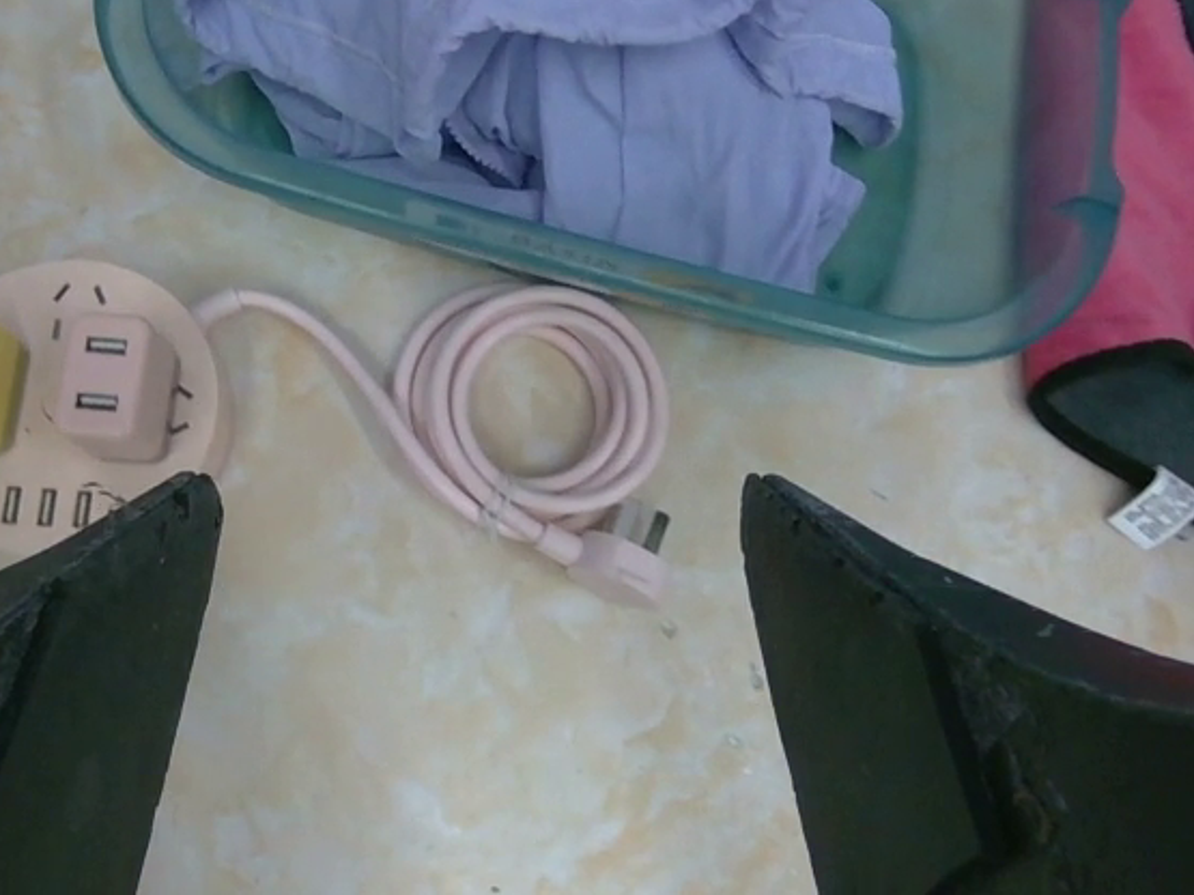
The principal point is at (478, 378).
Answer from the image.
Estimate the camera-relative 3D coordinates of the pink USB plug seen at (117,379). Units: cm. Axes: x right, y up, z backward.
(-11.1, 0.0, -28.5)

